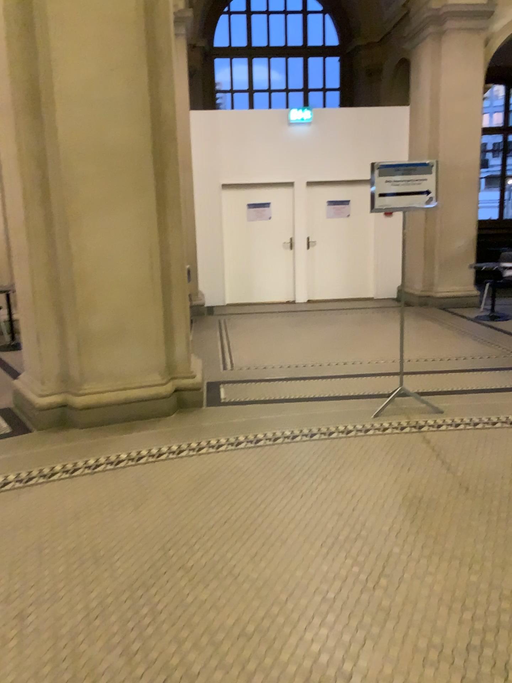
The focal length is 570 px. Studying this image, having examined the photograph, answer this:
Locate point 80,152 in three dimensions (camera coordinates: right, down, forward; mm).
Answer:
(-1148, -1193, 3717)

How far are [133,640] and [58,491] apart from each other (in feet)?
4.27

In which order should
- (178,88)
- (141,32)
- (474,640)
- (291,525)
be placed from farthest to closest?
(178,88), (141,32), (291,525), (474,640)

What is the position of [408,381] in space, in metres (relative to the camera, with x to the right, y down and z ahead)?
(1.29, 0.40, 4.76)

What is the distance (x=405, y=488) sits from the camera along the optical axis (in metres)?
2.93

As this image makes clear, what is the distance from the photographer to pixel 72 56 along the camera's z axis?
362 centimetres

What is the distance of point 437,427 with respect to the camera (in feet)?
12.5

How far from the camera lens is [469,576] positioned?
7.19 feet

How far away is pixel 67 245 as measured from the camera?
12.6ft

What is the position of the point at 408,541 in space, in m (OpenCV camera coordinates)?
(0.66, 0.90, 2.44)

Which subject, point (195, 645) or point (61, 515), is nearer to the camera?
point (195, 645)

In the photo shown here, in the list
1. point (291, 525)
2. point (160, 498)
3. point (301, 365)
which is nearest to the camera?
point (291, 525)

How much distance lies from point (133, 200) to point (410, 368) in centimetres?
271

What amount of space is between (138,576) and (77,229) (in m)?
2.39

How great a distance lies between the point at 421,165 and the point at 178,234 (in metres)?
1.79

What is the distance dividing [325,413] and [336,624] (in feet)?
7.33

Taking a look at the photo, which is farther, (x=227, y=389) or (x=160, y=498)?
(x=227, y=389)

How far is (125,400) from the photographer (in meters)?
4.07

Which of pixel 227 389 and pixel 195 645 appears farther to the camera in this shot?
pixel 227 389

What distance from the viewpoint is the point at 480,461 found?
126 inches

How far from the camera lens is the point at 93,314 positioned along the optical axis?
3936 millimetres

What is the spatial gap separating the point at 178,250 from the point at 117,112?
1028 mm

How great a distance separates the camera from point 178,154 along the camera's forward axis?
4078 mm
